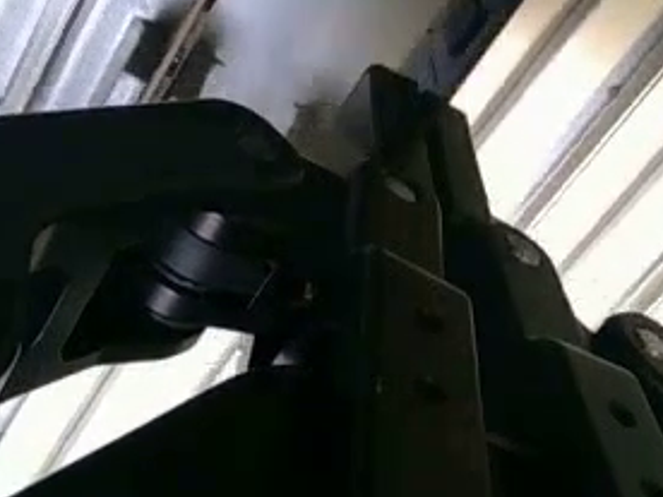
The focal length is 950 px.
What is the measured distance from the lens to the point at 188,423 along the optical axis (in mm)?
81

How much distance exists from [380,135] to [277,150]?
0.024m

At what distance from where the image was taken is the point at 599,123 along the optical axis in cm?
20.9

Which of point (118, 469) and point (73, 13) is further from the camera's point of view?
point (73, 13)

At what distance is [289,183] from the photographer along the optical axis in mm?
110

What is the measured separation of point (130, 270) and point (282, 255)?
17 millimetres

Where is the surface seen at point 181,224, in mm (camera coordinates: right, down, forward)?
(-16, -3, 102)

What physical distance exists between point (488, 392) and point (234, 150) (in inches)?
1.55

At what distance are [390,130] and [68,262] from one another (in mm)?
59

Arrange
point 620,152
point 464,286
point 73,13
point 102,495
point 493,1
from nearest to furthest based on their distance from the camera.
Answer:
point 102,495
point 464,286
point 493,1
point 73,13
point 620,152

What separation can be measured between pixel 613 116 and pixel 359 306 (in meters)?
0.137

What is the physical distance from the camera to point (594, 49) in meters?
0.199

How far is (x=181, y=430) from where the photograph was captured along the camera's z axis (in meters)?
0.080

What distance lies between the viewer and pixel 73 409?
10.25 inches

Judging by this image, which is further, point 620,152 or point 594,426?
point 620,152

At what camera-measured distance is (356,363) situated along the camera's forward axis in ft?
0.270

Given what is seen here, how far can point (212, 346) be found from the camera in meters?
0.247

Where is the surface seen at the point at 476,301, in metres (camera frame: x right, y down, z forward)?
(0.018, 0.006, 0.115)

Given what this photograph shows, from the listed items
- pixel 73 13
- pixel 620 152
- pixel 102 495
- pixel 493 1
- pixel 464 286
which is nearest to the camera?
pixel 102 495

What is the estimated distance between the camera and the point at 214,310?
108 millimetres

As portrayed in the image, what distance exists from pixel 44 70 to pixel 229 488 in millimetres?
135

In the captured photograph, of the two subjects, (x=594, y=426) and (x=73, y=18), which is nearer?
(x=594, y=426)

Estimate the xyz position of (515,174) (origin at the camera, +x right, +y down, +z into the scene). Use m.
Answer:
(0.042, -0.017, 0.217)
